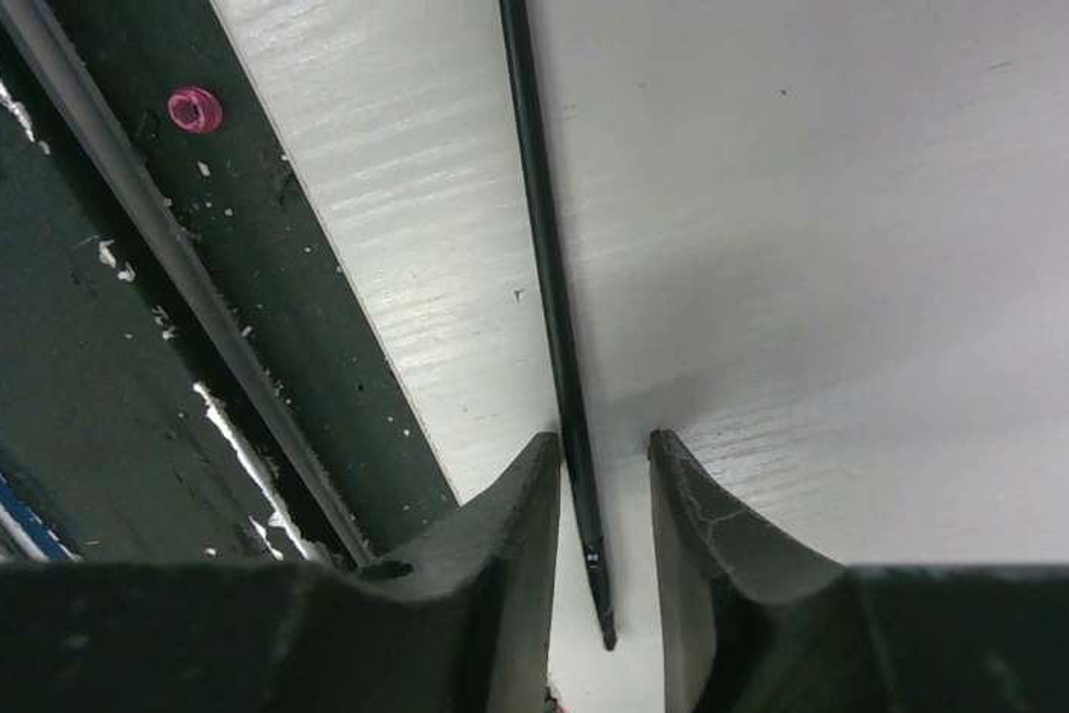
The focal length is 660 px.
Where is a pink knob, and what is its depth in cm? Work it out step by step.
Position in the image: (194, 107)
Opposite edges: (170, 97), (220, 122)
Size in the image = √((220 − 170)² + (122 − 97)²) = 56 px
True size ≈ 1.0 cm
Distance from the camera = focal length × true size / size in the image = 660 × 1.0 / 56 = 11.8 cm
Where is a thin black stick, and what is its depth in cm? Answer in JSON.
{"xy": [548, 250], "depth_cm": 12.9}
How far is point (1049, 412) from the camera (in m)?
0.145
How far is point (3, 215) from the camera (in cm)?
12.7
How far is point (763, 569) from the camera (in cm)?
7.3
